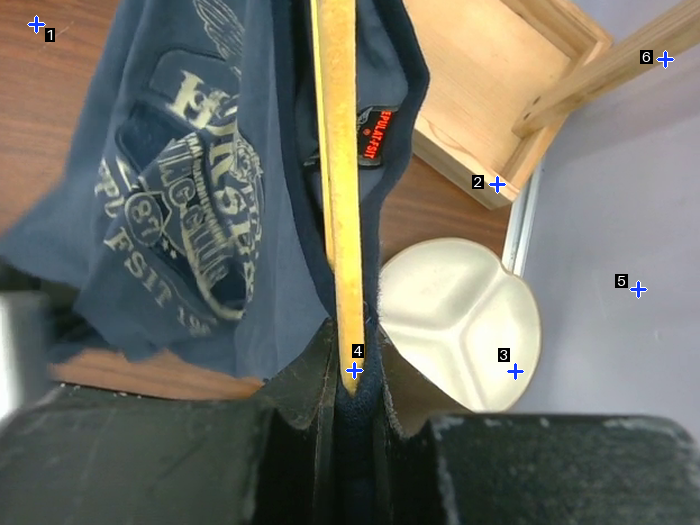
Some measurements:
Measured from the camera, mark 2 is forty-seven centimetres away.
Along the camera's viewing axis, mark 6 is thirty-three centimetres out.
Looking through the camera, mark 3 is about forty-nine centimetres away.
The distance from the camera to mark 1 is forty-five centimetres.
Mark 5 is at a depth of forty centimetres.
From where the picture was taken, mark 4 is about ten centimetres away.
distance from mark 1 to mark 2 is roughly fifty centimetres
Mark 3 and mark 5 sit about sixteen centimetres from each other.
